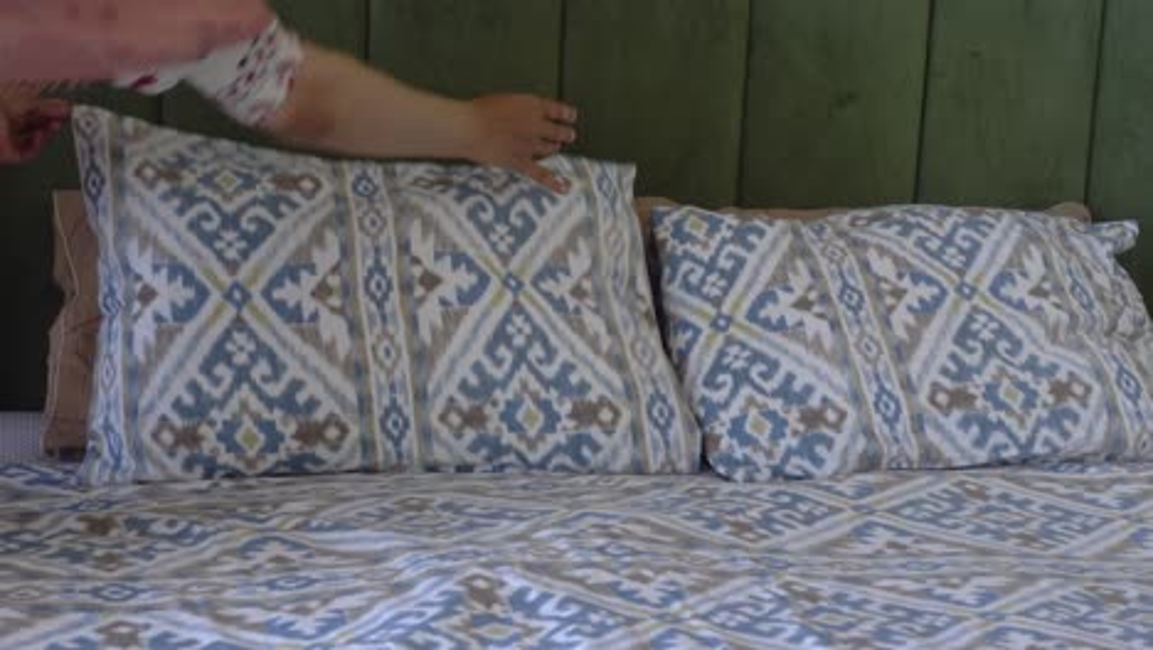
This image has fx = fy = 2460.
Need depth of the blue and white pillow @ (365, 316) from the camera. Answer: About 2.86 m
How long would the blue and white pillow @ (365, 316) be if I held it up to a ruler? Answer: About 0.66 m
